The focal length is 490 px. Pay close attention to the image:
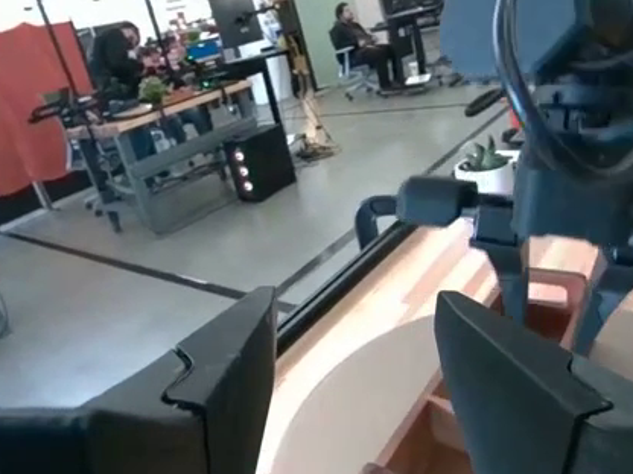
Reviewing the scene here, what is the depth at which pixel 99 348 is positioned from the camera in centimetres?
250.4

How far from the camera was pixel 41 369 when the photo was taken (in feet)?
8.03

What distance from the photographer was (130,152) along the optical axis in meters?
3.55

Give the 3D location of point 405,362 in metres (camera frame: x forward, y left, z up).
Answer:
(0.462, -0.083, -0.117)

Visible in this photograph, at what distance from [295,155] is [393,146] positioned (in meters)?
1.00

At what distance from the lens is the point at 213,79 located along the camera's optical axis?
3.91 m

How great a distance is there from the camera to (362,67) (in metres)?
5.32

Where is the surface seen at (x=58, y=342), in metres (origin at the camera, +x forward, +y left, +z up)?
(2.669, 1.393, -0.570)

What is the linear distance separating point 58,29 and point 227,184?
5.961ft

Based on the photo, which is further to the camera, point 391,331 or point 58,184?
point 58,184

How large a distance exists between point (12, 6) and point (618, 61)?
4813 millimetres

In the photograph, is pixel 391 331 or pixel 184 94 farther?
pixel 184 94

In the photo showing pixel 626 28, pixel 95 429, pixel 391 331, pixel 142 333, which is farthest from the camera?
pixel 142 333

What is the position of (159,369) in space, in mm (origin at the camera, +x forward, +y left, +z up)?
(67, 21, -18)

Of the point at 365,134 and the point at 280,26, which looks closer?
the point at 280,26

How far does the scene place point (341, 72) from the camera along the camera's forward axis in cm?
515.8

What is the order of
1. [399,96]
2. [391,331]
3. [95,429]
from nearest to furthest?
1. [95,429]
2. [391,331]
3. [399,96]

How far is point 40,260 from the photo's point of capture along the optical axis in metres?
3.94

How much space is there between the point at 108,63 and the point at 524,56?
380.2cm

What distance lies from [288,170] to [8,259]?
248.7cm

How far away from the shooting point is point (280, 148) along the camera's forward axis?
13.308ft

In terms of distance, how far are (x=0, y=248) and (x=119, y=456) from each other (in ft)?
17.32

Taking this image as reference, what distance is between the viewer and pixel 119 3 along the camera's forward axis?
4097 millimetres
